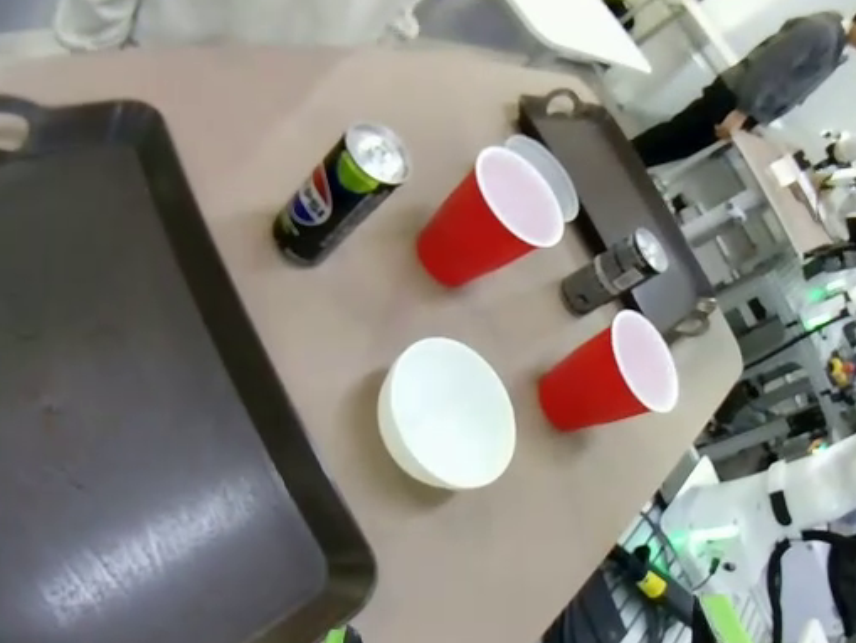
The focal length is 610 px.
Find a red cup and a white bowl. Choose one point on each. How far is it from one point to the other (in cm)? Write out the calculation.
Red cup: at (621, 374), depth ≈ 51.8 cm
White bowl: at (444, 411), depth ≈ 47.8 cm
Offset across the image ≈ 15.2 cm
Depth offset = 51.8 − 47.8 = 4.0 cm
Total distance = √(offset across the image² + depth offset²) = √(15.2² + 4.0²) = 15.7 cm
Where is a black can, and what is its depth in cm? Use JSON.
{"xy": [367, 164], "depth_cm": 36.9}
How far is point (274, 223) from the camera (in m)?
0.442
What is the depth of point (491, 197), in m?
0.505
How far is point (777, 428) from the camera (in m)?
3.096
